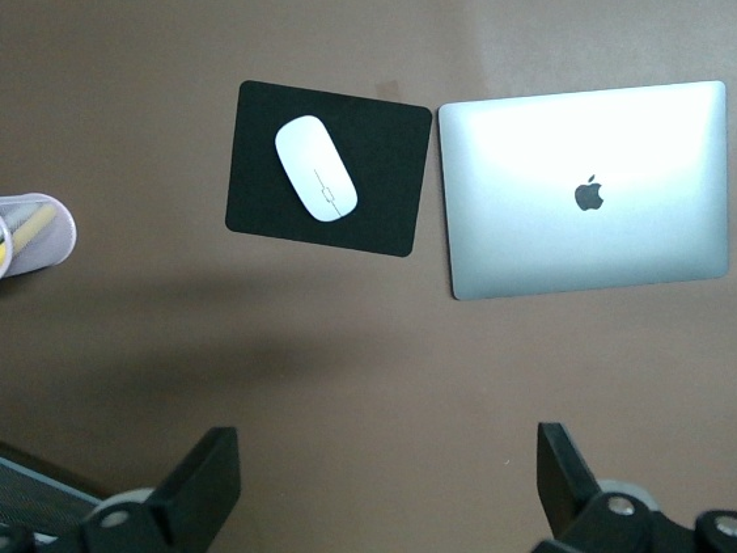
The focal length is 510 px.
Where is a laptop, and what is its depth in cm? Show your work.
Position in the image: (577, 191)
Opposite edges: (445, 203), (727, 178)
Span in pixels = √((727 − 445)² + (203 − 178)²) = 283 px
True span ≈ 30.4 cm
Depth = focal length × true span ÷ span in pixels = 510 × 30.4 ÷ 283 = 54.8 cm
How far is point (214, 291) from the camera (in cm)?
56.3
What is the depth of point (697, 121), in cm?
53.4
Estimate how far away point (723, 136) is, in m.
0.536
